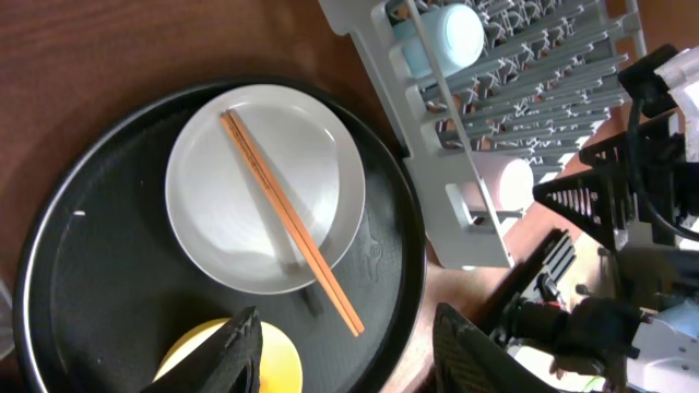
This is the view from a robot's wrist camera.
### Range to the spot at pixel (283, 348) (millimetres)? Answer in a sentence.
The estimated depth of the spot at pixel (283, 348) from the camera is 302 millimetres.

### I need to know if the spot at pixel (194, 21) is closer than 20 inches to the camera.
yes

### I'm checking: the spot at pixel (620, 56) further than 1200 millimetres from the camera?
no

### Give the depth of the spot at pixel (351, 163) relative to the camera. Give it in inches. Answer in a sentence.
From where the picture was taken, the spot at pixel (351, 163) is about 14.6 inches away.

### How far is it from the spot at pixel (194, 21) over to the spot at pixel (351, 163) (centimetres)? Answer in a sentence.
In the real scene, the spot at pixel (194, 21) and the spot at pixel (351, 163) are separated by 19.1 centimetres, point to point.

